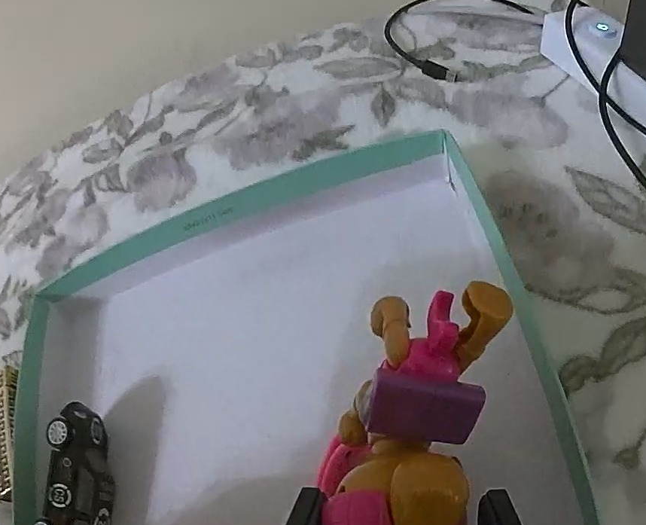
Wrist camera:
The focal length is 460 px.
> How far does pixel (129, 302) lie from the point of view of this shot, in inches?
About 9.4 inches.
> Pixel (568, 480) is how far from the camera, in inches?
The camera is 5.0 inches from pixel (568, 480).
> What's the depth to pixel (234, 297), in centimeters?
Close to 21.5 centimeters.
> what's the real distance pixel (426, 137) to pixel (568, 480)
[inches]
Around 6.0 inches, point to point.
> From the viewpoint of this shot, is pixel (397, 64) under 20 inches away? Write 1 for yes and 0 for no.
1
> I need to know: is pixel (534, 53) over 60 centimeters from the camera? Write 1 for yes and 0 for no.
0
